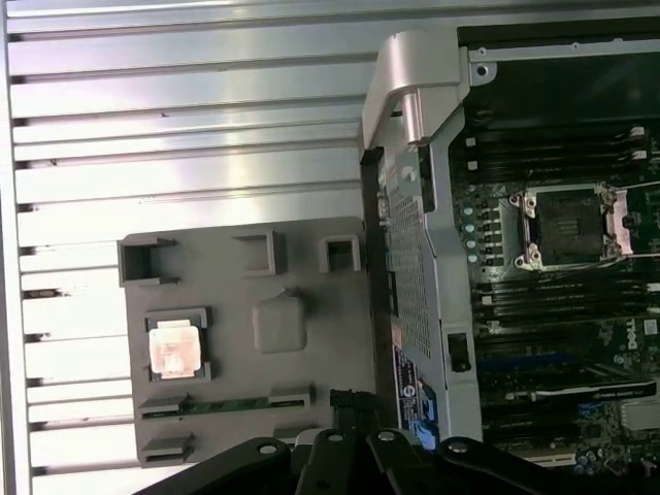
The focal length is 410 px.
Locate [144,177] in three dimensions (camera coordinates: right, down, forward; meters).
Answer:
(-0.170, -0.069, 0.373)

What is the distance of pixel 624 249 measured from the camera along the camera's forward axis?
1.161 ft

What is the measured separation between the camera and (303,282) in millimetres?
368

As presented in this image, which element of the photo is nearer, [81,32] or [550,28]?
[550,28]

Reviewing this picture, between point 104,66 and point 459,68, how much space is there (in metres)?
0.331

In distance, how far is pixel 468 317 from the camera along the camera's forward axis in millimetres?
206

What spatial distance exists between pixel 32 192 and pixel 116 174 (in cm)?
7.8

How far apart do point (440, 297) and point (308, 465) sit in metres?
0.127

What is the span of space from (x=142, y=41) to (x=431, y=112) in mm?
306

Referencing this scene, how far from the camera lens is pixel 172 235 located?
367mm

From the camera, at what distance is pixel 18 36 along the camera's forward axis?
37.4cm

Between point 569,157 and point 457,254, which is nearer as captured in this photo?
point 457,254

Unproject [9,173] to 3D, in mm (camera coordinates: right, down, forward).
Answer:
(-293, -72, 370)

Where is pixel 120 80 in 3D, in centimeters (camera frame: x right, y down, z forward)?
(-19.5, -15.9, 37.5)

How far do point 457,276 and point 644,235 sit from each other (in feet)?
0.893

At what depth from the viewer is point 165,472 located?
1.180 ft

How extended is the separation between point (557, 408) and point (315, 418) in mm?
213

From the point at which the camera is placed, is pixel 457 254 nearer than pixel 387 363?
Yes

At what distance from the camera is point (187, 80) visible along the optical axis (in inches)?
14.82

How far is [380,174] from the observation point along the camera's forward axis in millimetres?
349

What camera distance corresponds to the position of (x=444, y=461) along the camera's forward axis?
0.343 ft
